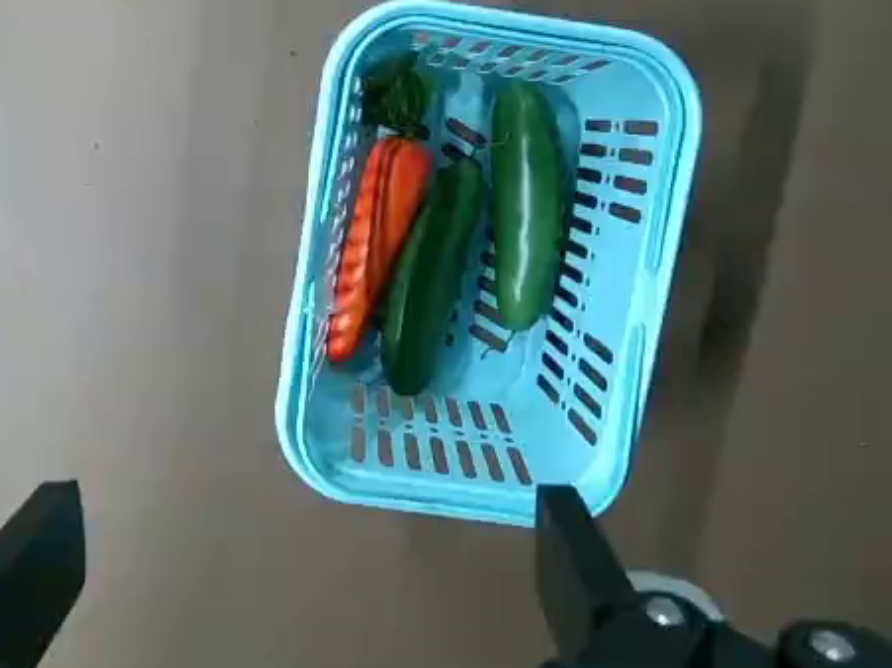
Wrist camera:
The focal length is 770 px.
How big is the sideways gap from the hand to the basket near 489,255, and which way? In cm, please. I'd say 10.4cm right.
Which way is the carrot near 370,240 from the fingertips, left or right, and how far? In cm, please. 1.7cm right.
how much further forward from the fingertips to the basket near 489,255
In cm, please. 40.4cm forward.
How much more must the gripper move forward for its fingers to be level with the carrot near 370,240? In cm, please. It's 36.8cm.
